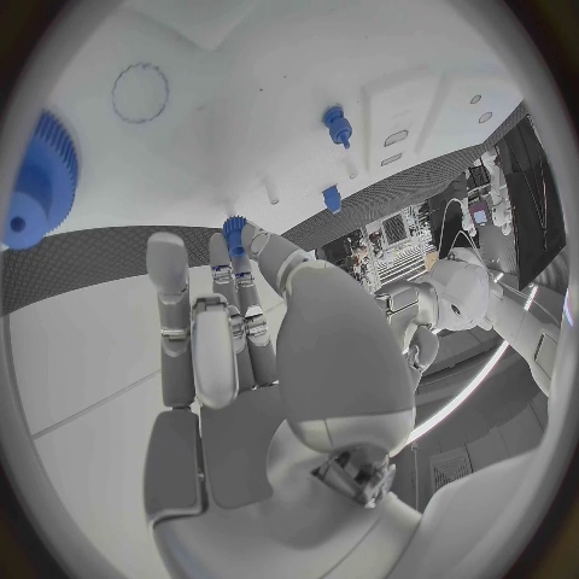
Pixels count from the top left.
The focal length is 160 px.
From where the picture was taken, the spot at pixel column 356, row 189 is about 21 cm away.
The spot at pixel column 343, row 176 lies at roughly 17 cm from the camera.
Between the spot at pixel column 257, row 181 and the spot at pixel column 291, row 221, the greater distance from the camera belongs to the spot at pixel column 291, row 221.
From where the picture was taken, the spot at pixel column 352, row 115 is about 8 cm away.
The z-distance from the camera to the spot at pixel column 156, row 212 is 10 cm.
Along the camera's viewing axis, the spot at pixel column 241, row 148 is 9 cm out.
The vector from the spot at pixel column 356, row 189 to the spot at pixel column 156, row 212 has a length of 25 cm.
